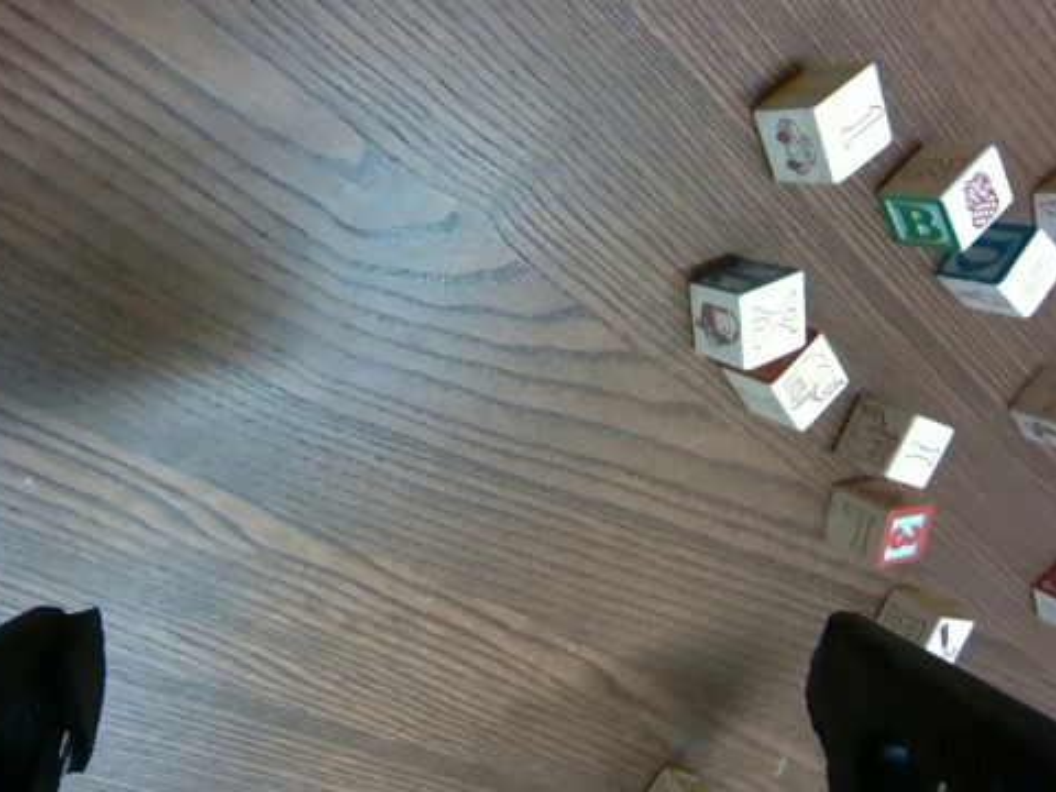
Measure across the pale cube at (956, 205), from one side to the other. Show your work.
True size ≈ 4.1 cm
Edges: (911, 160), (982, 231)
Size in pixels = √((982 − 911)² + (231 − 160)²) = 100 px
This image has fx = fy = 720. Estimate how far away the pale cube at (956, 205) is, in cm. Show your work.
Depth = focal length × true size / size in pixels = 720 × 4.1 / 100 = 29.5 cm
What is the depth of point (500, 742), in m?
0.33
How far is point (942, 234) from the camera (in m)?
0.29
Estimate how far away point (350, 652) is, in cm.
28.5
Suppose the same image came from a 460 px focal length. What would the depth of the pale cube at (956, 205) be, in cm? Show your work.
Depth = focal length × true size / size in pixels = 460 × 4.1 / 100 = 18.9 cm
